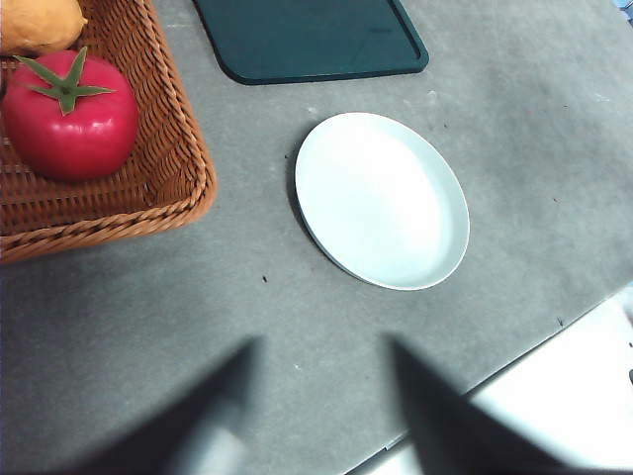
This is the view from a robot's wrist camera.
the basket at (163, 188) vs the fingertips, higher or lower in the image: higher
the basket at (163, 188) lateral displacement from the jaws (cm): left by 11.7
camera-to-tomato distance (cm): 27.1
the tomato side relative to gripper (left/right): left
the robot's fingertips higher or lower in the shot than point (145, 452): higher
